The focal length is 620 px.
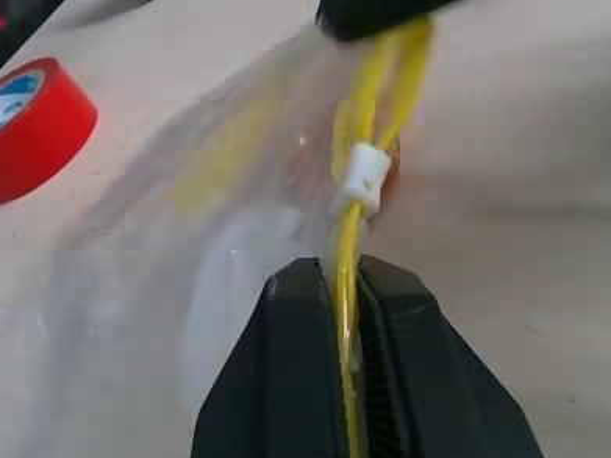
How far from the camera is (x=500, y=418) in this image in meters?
0.067

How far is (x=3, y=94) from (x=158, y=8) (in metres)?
0.155

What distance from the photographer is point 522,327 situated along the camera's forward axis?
0.185m

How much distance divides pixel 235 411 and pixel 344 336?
20 mm

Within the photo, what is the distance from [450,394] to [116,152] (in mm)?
356

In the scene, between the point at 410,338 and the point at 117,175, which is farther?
the point at 117,175

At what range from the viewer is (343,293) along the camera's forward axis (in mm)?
86

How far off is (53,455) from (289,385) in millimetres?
206

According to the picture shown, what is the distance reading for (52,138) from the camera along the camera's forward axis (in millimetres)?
401

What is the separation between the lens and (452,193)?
0.234 m

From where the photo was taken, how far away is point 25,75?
43.7cm

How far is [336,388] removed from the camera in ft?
0.221

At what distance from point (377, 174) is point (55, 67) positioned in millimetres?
378

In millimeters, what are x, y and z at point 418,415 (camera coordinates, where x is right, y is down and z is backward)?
(11, 19, -64)

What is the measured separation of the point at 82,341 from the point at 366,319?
225 millimetres

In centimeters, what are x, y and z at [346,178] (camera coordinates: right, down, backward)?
(0.7, -0.8, -10.4)

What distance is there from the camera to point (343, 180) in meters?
0.104

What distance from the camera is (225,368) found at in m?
0.073

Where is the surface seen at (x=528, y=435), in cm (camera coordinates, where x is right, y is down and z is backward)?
(2.3, 2.2, -6.6)
